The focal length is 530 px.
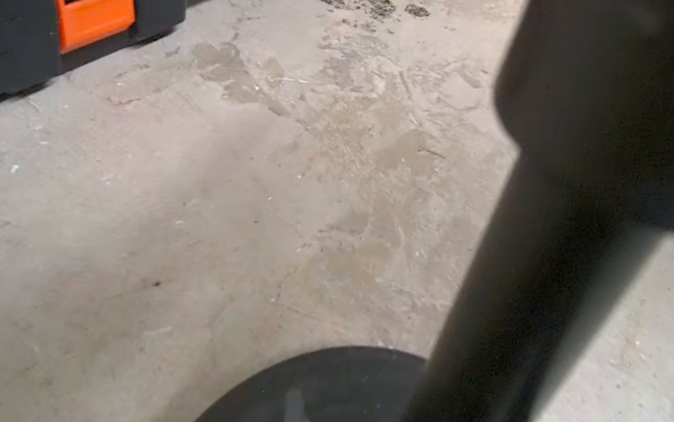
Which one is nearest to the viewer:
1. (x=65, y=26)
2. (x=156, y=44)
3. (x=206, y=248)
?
(x=206, y=248)

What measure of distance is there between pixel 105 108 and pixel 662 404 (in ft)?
0.82

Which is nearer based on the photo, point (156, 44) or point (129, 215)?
point (129, 215)

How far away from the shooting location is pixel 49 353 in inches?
6.69

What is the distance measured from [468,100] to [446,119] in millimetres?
26

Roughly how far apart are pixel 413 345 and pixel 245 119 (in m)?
0.13

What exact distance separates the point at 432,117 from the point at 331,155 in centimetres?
6.7

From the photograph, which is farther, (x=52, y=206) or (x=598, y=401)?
(x=52, y=206)

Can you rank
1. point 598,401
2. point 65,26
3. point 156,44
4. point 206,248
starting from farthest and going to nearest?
1. point 156,44
2. point 65,26
3. point 206,248
4. point 598,401

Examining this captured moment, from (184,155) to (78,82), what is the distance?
70 mm

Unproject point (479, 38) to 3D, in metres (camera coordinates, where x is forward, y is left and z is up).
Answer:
(0.356, -0.103, 0.115)

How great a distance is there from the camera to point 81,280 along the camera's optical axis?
18.7 centimetres

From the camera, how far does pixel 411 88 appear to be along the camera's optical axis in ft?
0.98

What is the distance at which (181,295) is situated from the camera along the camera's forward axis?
18.8 centimetres

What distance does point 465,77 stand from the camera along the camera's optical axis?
315 millimetres

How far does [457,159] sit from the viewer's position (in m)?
0.26

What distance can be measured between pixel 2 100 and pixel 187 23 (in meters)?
0.10

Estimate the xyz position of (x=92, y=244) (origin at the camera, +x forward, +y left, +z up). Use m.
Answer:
(0.198, 0.082, -0.009)

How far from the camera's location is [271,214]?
0.22 m

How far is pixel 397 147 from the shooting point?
0.844 feet

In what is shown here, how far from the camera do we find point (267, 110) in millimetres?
263

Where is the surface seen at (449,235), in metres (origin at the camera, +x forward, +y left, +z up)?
(0.220, -0.049, -0.009)
